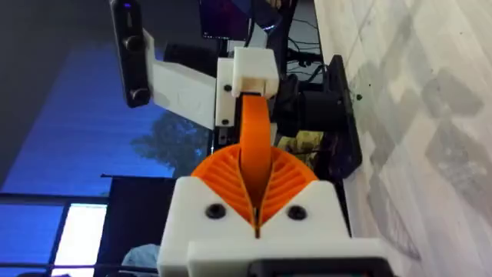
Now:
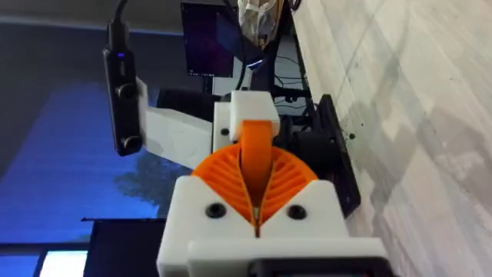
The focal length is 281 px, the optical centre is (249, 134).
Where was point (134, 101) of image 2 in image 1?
[141, 54]
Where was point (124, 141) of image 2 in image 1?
[132, 93]
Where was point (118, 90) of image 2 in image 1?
[125, 42]
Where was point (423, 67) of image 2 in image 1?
[436, 22]
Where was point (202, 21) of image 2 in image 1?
out of view
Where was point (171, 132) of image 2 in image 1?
[176, 86]
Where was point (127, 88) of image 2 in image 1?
[134, 39]
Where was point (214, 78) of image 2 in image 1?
[229, 42]
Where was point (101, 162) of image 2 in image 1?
[117, 123]
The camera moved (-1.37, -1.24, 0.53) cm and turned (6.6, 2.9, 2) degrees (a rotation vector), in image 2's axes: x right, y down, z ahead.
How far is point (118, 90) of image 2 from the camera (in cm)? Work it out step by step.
Match in image 1: (125, 42)
Lens distortion: small
With the camera's turn undone = (125, 42) rotated by (-6.6, -2.9, -2) degrees = (109, 79)
Shift in y = 79 - 90 = -11 px
Pixels from centre = 79 - 134 = -55 px
Depth = (focal length * move down - pixels from centre * move ahead) / shift = (281 * (-1.24) - (-55) * 0.53) / (-11) = (-348.44 - (-29.15)) / (-11) = -319.29 / (-11) = 29.0 cm
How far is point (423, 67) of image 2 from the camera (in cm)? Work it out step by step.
Match in image 1: (436, 22)
Lens distortion: small
With the camera's turn undone = (436, 22) rotated by (-6.6, -2.9, -2) degrees = (406, 55)
Shift in x = 406 - 423 = -17 px
Pixels from centre = 406 - 249 = 157 px
Depth = (focal length * move right - pixels from centre * move ahead) / shift = (281 * (-1.37) - 157 * 0.53) / (-17) = (-384.97 - 83.21) / (-17) = -468.18 / (-17) = 27.5 cm
